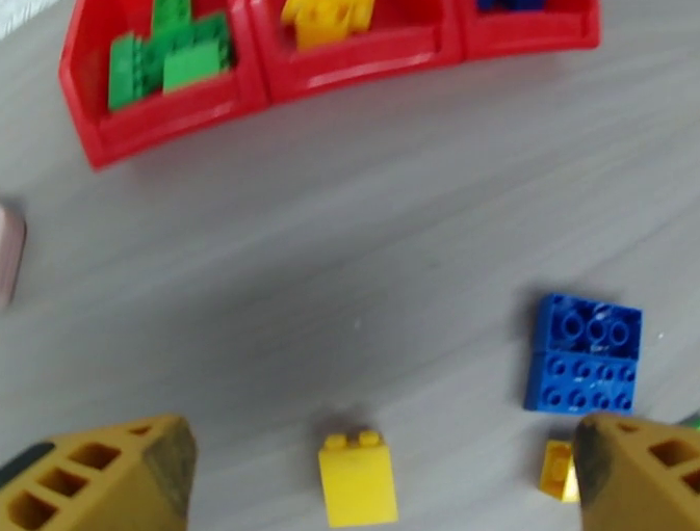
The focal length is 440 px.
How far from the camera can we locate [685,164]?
0.254 metres

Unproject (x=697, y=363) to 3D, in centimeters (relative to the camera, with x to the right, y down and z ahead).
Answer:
(23.5, 7.2, 21.6)

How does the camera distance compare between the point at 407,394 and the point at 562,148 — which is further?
the point at 562,148

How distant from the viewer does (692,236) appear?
23.9cm

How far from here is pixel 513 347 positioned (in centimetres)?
22.4

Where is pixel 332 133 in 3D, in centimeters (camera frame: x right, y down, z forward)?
(-1.1, -8.0, 25.8)

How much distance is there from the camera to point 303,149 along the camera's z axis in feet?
0.840

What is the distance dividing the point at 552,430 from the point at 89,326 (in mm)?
278

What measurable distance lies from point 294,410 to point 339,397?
0.025 metres

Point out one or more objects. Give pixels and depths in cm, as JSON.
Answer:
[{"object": "table", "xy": [355, 247], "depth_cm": 24.0}, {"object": "red tray", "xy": [355, 60], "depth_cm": 23.0}]

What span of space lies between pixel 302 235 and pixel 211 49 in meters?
0.131

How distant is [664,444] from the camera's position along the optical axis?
6.5 cm

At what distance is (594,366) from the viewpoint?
0.201 meters

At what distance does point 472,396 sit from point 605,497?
0.147 meters

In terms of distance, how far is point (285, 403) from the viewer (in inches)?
8.60

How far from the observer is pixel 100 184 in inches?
9.93

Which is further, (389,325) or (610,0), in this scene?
(610,0)
